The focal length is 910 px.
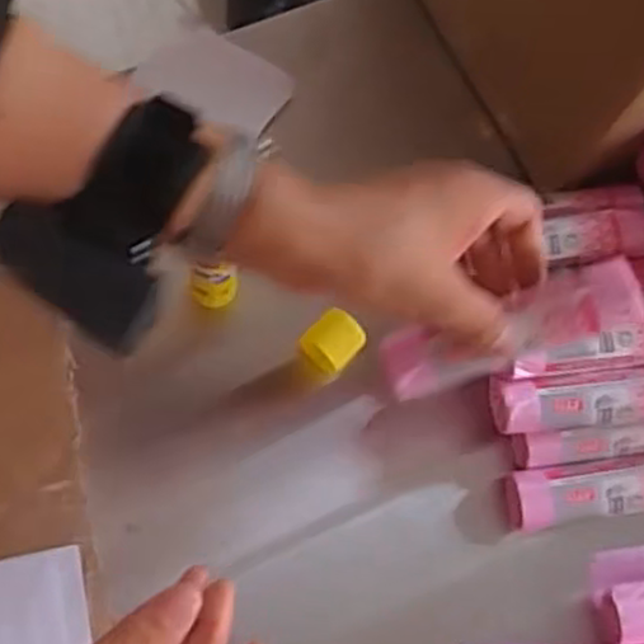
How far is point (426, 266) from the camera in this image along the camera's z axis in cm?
37.1

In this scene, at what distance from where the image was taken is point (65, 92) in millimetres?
322

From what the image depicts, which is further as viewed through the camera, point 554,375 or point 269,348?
point 269,348

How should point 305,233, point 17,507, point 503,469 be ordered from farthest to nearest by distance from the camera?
point 503,469 → point 17,507 → point 305,233

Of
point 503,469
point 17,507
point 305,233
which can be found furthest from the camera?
point 503,469

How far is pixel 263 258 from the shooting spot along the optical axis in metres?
0.369

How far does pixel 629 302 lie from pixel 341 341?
0.571ft

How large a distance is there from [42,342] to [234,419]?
23.2 cm

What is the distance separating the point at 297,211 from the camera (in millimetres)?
353

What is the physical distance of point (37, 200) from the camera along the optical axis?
0.343 meters

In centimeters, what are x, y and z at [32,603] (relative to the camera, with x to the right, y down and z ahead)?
(-16.3, 15.7, 50.9)

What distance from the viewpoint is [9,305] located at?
21.20 inches

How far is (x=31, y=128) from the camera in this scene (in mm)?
320

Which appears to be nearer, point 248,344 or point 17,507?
point 17,507

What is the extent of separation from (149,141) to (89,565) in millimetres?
281

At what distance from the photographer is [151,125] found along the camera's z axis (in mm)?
343

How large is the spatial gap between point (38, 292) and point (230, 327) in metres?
0.390

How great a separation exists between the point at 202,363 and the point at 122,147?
1.355ft

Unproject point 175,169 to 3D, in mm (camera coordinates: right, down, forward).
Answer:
(-57, -59, 342)

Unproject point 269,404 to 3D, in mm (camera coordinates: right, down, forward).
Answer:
(-44, 65, 735)

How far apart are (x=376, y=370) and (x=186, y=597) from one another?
361 millimetres

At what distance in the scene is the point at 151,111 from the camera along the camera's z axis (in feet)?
1.133

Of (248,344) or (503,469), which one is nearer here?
(503,469)
